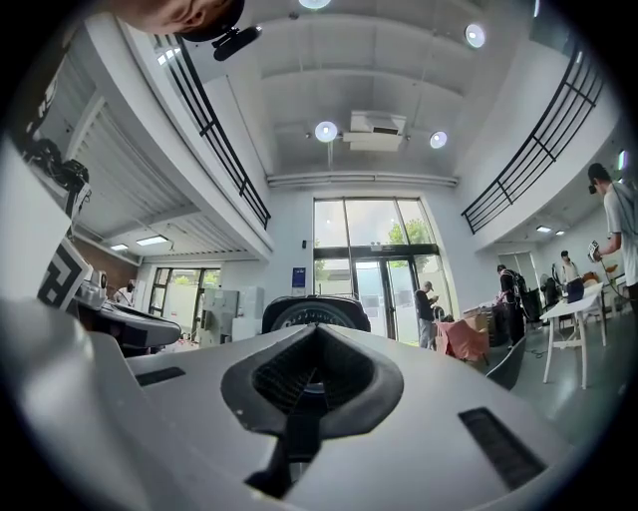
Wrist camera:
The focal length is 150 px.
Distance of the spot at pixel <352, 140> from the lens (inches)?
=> 131.5 in.
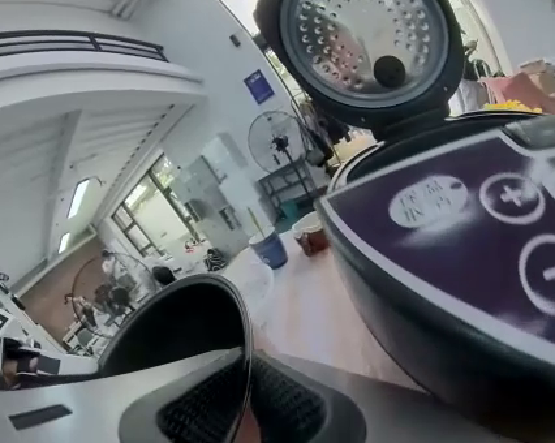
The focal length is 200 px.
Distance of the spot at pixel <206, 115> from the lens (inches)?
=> 119.4 in.
